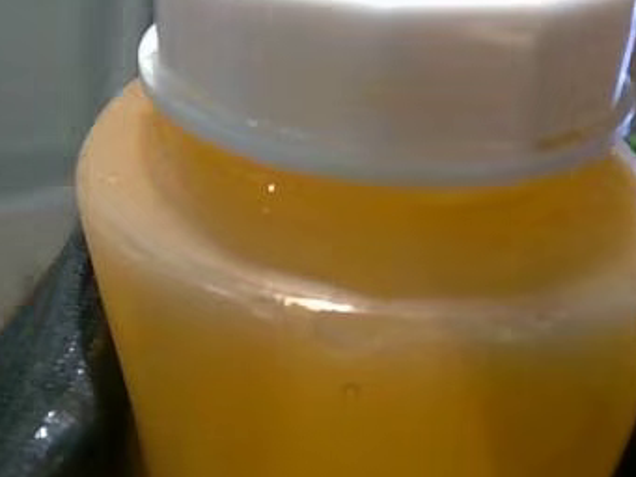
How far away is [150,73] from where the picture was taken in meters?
0.065

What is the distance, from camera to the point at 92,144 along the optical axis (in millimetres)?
68

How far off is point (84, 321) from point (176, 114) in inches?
0.76

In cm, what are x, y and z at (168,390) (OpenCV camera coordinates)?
(-1.2, 1.2, 6.3)

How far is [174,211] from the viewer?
0.202ft

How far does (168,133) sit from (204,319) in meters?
0.017

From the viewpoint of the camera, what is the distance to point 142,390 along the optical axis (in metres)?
0.065

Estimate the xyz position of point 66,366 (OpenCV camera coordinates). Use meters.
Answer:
(-0.021, 0.010, 0.061)

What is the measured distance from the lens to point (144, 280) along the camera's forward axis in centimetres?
6.1

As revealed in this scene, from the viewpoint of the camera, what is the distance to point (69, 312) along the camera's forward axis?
0.210 ft

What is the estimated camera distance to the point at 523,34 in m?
0.063

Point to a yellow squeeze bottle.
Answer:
(375,306)

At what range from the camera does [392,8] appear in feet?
0.200

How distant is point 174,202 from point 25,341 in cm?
1.7
